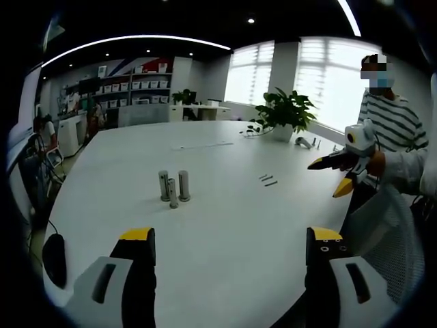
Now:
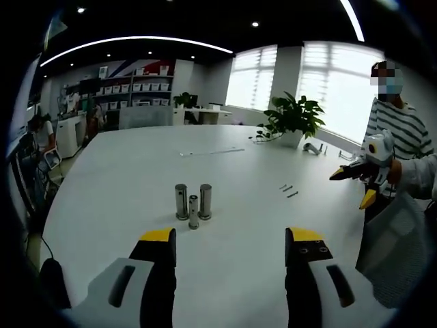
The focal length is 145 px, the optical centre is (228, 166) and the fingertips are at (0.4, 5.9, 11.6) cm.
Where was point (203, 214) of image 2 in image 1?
[182, 197]
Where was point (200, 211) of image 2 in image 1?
[180, 194]
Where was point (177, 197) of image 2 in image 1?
[160, 181]
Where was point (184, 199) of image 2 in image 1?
[165, 183]
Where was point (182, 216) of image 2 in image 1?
[165, 198]
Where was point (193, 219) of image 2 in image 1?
[173, 200]
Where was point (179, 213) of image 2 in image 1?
[163, 195]
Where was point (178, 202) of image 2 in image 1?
[161, 186]
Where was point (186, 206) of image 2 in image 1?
[168, 189]
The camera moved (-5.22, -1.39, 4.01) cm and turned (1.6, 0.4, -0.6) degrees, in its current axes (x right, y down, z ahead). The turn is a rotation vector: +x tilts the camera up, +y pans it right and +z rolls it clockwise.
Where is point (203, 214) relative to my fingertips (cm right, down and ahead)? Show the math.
In image 1: (182, 197)
Lens distortion: small
Without the rotation = (182, 197) rotated by (-1.6, -0.4, 0.6) degrees = (180, 201)
Parallax in x = 180 − 203 = -23 px
Pixels from centre = 180 − 228 = -48 px
Depth = (focal length × move right − pixels from centre × move ahead) ÷ parallax = (145 × (-5.22) − (-48) × 4.01) ÷ (-23) = (-756.9 − (-192.48)) ÷ (-23) = -564.42 ÷ (-23) = 24.5 cm
Right of the camera ≈ -4.6 cm
Down from the camera ≈ 8.6 cm
Offset = (right, down, depth) − fingertips = (-4.6, 8.6, 24.5) − (0.4, 5.9, 11.6) = (-5.0, 2.7, 12.9) cm
Would closing now pinch that exact spot? no
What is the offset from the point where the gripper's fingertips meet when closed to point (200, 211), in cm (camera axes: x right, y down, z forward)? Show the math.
In image 1: (180, 194)
Lens distortion: small
Without the rotation = (180, 194) rotated by (-1.6, -0.4, 0.6) degrees = (178, 198)
Parallax in x = 178 − 200 = -22 px
Pixels from centre = 178 − 228 = -50 px
Depth = (focal length × move right − pixels from centre × move ahead) ÷ parallax = (145 × (-5.22) − (-50) × 4.01) ÷ (-22) = (-756.9 − (-200.5)) ÷ (-22) = -556.4 ÷ (-22) = 25.3 cm
Right of the camera ≈ -5.2 cm
Down from the camera ≈ 8.3 cm
Offset = (right, down, depth) − fingertips = (-5.2, 8.3, 25.3) − (0.4, 5.9, 11.6) = (-5.6, 2.4, 13.7) cm
Would closing now pinch that exact spot? no
